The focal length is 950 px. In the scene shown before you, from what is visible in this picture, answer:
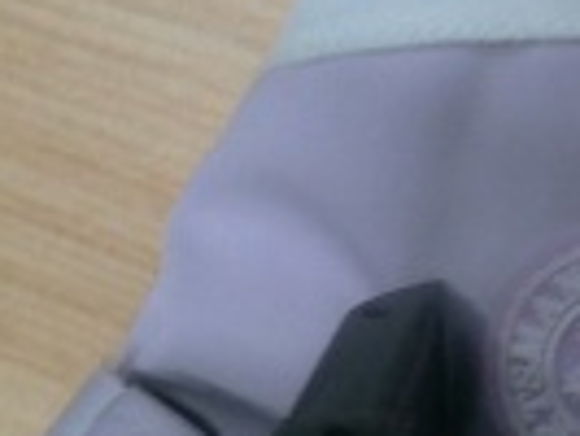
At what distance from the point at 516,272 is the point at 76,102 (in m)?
0.084

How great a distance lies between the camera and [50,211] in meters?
0.147

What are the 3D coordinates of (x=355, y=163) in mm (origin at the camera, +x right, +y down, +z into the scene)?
(7, -6, 99)

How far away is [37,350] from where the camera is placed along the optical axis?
14.0 cm

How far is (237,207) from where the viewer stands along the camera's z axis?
105 millimetres

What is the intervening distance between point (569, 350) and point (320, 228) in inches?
1.13

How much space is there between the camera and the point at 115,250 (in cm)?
14.2

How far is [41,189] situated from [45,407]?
3.2cm

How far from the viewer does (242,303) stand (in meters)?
0.102

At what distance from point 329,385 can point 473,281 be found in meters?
0.022

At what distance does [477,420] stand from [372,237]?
0.022 metres

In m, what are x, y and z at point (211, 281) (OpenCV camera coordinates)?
(-0.008, 0.007, 0.105)

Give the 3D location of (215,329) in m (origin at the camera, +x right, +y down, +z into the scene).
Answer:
(-0.007, 0.012, 0.103)

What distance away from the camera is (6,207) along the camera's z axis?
14.9 cm

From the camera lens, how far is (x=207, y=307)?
10.4 cm

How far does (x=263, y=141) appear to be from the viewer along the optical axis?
10.5 centimetres

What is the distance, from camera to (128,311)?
13.8 cm
